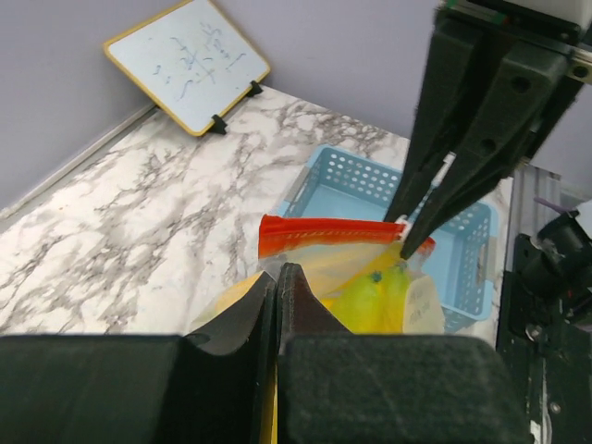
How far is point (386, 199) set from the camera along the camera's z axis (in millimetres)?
614

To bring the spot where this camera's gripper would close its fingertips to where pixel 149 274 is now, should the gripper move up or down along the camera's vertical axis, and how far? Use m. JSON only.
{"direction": "down", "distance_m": 0.048}

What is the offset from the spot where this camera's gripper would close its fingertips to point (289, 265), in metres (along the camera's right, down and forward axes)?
(0.004, -0.004, -0.008)

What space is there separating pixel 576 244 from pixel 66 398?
56.2cm

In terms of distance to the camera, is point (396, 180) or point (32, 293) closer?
point (32, 293)

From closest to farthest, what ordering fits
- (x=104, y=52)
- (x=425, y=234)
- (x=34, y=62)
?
(x=425, y=234), (x=34, y=62), (x=104, y=52)

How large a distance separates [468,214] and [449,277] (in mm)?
107

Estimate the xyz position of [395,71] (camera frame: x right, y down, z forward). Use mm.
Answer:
(193, -312, 726)

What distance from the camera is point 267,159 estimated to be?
679 mm

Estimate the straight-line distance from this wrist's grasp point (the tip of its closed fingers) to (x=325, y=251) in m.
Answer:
0.04

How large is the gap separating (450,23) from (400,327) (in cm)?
14.9

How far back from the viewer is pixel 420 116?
190 millimetres

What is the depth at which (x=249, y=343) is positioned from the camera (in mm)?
70

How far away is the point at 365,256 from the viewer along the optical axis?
201 millimetres

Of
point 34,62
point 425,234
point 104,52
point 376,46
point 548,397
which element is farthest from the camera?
point 376,46

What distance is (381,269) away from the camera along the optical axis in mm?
211

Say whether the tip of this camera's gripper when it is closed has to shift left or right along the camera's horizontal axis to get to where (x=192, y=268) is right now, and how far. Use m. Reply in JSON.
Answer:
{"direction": "left", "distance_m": 0.146}

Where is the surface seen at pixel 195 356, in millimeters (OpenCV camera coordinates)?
(-11, 14, 39)

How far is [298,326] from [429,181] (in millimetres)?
154

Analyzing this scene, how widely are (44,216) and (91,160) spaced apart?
13.1cm

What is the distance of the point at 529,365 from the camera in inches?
19.29

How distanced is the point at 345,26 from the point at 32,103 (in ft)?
1.83

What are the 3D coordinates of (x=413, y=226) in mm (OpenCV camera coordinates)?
(66, 0, 210)

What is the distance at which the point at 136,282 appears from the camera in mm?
498

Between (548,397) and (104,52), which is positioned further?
(104,52)

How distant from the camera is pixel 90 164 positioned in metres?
0.62

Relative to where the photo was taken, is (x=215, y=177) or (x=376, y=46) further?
(x=376, y=46)
